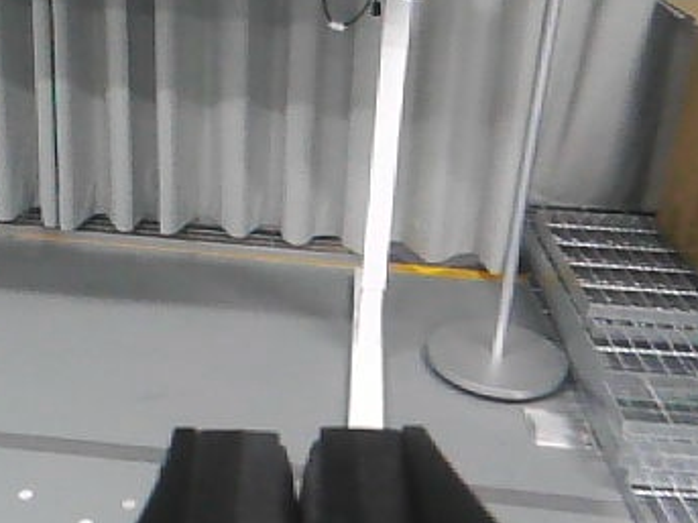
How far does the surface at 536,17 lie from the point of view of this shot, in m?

2.170 metres from the camera.

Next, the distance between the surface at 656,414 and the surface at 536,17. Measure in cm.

About 90.6 centimetres apart.

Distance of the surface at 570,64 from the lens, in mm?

The camera is 2337 millimetres from the surface at 570,64.

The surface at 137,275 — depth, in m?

It's about 2.228 metres away.

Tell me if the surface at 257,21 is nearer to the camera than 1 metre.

no

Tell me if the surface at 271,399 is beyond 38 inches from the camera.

yes

